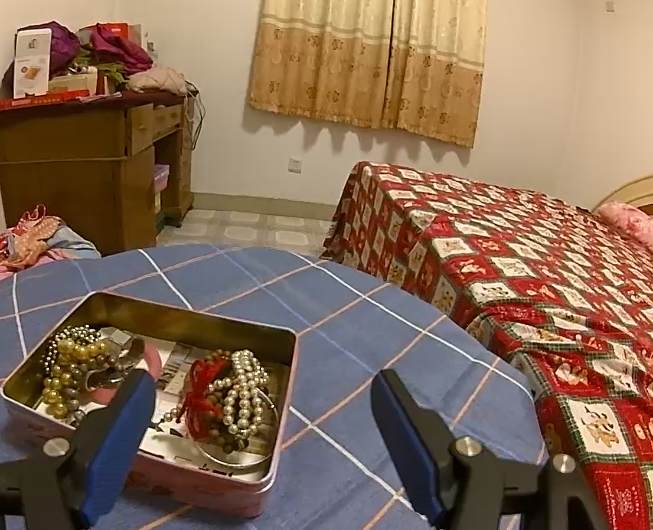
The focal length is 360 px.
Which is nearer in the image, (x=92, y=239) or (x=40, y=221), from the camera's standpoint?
(x=40, y=221)

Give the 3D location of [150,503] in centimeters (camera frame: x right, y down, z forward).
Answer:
(-10.5, 15.2, 17.3)

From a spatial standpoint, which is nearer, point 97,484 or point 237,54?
point 97,484

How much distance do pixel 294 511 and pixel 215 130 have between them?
226.6cm

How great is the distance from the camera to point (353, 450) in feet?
0.822

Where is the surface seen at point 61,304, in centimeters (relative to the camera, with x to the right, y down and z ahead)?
(-28.2, 4.1, 31.1)

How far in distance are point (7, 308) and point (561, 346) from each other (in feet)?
2.234

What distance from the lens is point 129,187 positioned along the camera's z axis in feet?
3.661

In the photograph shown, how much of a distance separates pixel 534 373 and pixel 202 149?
7.329 feet

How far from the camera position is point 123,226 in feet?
3.686

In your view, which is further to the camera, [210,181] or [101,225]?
[210,181]

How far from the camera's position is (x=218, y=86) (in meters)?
1.976

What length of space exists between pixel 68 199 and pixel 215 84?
1.307 m

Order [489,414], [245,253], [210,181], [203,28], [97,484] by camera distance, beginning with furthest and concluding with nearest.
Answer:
[210,181]
[203,28]
[245,253]
[489,414]
[97,484]

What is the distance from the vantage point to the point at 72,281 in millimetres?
349

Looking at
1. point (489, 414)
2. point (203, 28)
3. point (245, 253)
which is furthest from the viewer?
point (203, 28)

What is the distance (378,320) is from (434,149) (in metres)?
2.233

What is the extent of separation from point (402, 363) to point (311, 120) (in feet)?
6.864

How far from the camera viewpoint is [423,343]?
37.8cm

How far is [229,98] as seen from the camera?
6.647 ft

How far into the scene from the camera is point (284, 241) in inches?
81.24

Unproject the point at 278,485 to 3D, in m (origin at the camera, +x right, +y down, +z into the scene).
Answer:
(-0.027, 0.150, 0.212)

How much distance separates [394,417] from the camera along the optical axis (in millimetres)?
94
